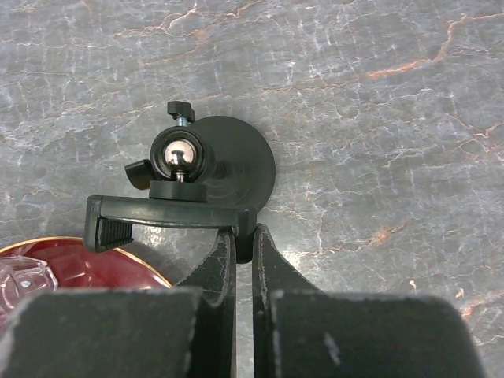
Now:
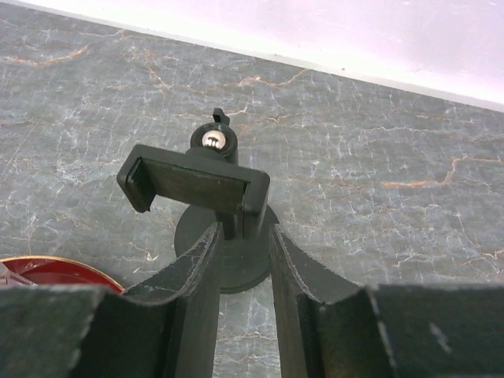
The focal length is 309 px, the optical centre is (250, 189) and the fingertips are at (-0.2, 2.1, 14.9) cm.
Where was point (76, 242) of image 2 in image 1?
[63, 212]
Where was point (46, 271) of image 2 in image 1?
[48, 246]
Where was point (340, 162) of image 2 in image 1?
[319, 57]
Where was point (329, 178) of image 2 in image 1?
[308, 81]
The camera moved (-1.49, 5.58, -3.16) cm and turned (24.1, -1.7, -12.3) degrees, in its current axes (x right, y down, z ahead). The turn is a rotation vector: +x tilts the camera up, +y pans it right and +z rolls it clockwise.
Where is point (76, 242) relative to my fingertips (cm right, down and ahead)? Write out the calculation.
In image 1: (63, 212)
Lens distortion: small
Without the rotation = (63, 212) rotated by (-24.1, 1.7, 12.3) degrees = (42, 307)
Shift in y = 307 - 242 = 65 px
Pixels from centre = 307 - 189 = 118 px
Depth = (focal length · move down - pixels from centre · move ahead) / shift = (309 · 5.58 - 118 · (-3.16)) / 65 = (1724.22 - (-372.88)) / 65 = 2097.1 / 65 = 32.3 cm
Right of the camera ≈ -18.4 cm
Down from the camera ≈ 5.5 cm
Offset = (right, down, depth) - fingertips = (-18.4, 5.5, 32.3) - (-0.2, 2.1, 14.9) = (-18.2, 3.4, 17.4) cm
If I closed now, would that point be between the fingertips? no
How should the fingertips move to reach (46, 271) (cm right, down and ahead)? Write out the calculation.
In image 1: (48, 246)
Lens distortion: small
Without the rotation = (48, 246) rotated by (-24.1, 1.7, 12.3) degrees = (8, 343)
Shift in y = 343 - 271 = 72 px
Pixels from centre = 343 - 189 = 154 px
Depth = (focal length · move down - pixels from centre · move ahead) / shift = (309 · 5.58 - 154 · (-3.16)) / 72 = (1724.22 - (-486.64)) / 72 = 2210.86 / 72 = 30.7 cm
Right of the camera ≈ -20.5 cm
Down from the camera ≈ 8.2 cm
Offset = (right, down, depth) - fingertips = (-20.5, 8.2, 30.7) - (-0.2, 2.1, 14.9) = (-20.3, 6.1, 15.8) cm
If I closed now, would that point be between the fingertips? no
